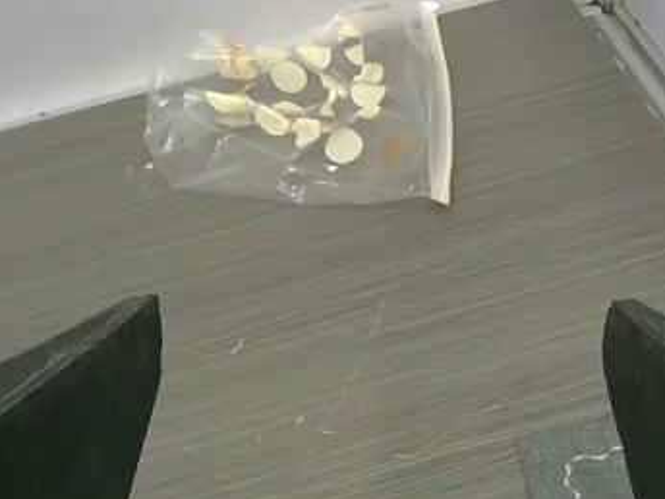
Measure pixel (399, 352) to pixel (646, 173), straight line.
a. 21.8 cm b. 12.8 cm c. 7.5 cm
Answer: a. 21.8 cm
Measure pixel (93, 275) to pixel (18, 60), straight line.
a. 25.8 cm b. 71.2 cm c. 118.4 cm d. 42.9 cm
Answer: a. 25.8 cm
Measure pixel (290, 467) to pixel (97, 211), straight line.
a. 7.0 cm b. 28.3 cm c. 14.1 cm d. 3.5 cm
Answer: b. 28.3 cm
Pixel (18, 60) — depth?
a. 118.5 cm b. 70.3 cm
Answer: b. 70.3 cm
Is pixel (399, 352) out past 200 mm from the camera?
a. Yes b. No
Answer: a. Yes
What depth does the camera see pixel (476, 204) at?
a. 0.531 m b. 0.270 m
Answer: a. 0.531 m
